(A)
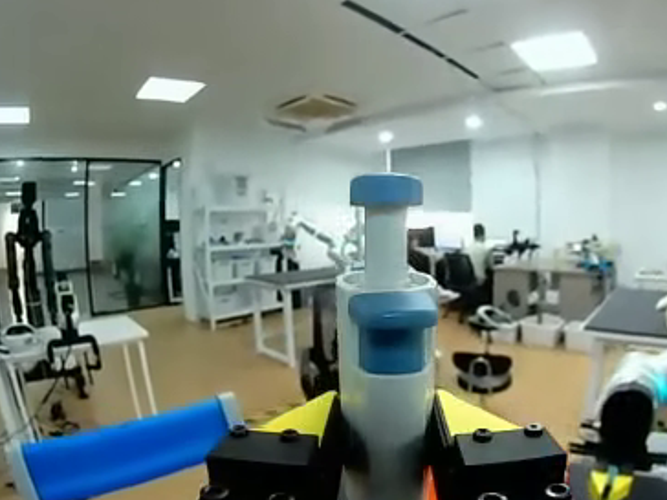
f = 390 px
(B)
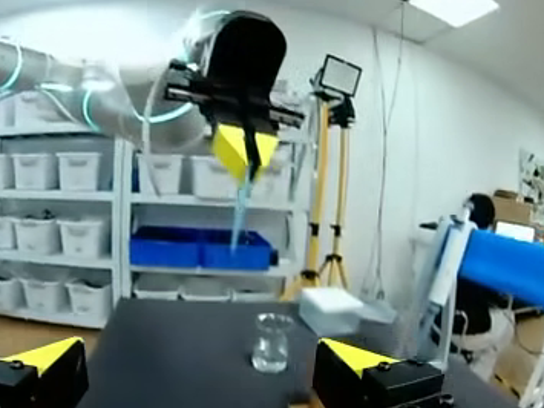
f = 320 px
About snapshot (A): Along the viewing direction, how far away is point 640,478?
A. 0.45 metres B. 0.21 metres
A.
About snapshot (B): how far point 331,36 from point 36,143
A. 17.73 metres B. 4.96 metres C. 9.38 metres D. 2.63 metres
D.
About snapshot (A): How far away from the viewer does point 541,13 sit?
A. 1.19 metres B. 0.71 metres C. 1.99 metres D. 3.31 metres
C.
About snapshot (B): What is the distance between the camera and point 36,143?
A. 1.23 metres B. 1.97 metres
B.
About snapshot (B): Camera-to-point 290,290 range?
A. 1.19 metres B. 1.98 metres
B.
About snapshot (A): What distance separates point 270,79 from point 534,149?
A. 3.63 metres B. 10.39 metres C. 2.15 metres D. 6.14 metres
A.
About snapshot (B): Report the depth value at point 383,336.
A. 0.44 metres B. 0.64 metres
B.
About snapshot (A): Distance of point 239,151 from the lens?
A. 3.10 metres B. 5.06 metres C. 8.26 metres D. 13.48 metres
B.
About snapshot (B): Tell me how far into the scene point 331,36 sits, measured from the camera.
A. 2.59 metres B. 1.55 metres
A.
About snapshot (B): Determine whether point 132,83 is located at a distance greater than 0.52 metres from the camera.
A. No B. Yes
A.
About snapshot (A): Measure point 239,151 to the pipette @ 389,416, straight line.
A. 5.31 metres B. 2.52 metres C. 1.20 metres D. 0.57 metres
A.
